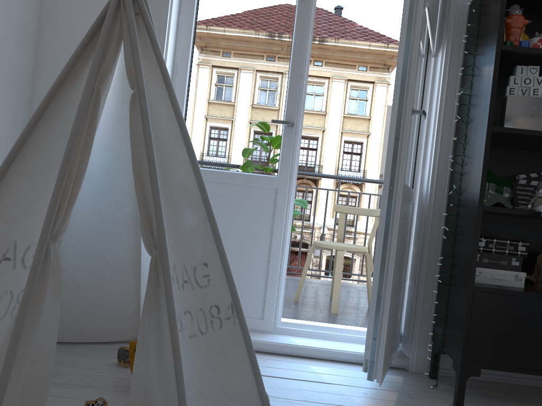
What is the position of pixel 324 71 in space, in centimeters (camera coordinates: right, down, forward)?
(280, -706, 2447)

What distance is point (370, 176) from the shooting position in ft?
80.0

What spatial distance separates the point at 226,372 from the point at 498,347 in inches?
40.8

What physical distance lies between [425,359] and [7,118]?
2.14m

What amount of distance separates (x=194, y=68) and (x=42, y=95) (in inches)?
28.5

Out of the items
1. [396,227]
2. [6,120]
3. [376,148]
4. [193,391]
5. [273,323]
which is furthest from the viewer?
[376,148]

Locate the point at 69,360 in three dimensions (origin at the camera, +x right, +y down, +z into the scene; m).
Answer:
(-0.78, 0.60, 1.81)

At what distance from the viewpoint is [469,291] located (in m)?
1.76

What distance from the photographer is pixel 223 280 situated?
1.53 m

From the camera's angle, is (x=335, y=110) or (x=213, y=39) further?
(x=335, y=110)

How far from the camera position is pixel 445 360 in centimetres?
214

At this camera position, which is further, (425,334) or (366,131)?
(366,131)

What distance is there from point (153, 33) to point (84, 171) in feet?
1.70

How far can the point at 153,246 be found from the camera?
127cm

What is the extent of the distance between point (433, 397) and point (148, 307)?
1238 millimetres

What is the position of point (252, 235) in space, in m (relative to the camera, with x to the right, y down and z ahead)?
(-0.09, 0.14, 2.31)

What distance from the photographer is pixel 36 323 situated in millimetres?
1130

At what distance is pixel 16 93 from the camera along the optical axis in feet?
6.86

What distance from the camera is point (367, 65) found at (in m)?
24.4

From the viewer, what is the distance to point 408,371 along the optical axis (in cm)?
212

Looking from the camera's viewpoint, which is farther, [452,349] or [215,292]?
[452,349]

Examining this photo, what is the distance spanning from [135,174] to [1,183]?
39cm

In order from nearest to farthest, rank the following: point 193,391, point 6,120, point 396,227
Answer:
point 193,391, point 396,227, point 6,120
